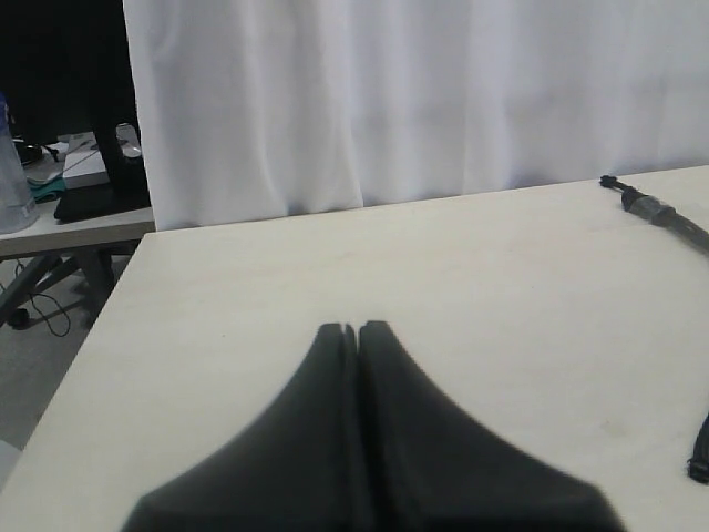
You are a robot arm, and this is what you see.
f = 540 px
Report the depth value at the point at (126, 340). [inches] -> ~19.5 inches
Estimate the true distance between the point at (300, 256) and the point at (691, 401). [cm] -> ~38.2 centimeters
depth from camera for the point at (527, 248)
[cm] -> ~57.4 centimeters
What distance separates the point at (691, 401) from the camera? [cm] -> ~37.1 centimeters
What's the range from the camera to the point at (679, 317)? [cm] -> ~45.1 centimeters
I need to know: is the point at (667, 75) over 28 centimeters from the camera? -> yes
